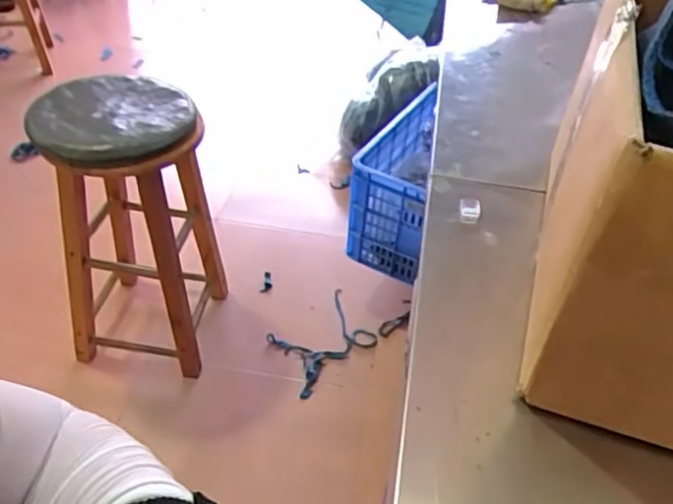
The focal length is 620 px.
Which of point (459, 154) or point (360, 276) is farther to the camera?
point (360, 276)

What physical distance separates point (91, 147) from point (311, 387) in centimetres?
72.3

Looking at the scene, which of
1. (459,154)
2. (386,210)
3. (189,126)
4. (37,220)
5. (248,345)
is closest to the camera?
(459,154)

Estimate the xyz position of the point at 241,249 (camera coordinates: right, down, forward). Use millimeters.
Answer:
(-270, -7, 1762)

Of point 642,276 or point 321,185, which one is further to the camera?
point 321,185

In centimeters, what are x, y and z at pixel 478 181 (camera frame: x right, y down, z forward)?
(14.3, -7.1, 62.2)

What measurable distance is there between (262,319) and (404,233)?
46.0 cm

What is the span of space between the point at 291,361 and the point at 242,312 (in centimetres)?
21.1

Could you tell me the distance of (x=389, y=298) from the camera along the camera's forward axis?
5.433 feet

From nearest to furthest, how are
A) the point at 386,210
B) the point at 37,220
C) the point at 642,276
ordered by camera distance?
the point at 642,276 → the point at 386,210 → the point at 37,220

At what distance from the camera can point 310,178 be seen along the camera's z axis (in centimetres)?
211.7

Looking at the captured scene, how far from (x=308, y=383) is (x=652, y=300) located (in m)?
1.174

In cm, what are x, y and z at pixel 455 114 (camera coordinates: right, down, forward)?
(14.0, -16.2, 73.2)

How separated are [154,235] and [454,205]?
819 millimetres

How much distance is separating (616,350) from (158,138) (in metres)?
0.880

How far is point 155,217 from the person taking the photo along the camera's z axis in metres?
1.226

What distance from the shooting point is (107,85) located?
1188mm

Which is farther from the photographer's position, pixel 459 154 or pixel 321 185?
pixel 321 185

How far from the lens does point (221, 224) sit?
1851 mm

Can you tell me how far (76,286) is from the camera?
4.361 ft

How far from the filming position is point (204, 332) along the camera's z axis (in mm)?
1544

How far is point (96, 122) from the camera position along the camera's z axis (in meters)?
1.088

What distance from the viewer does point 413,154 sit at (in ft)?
5.350
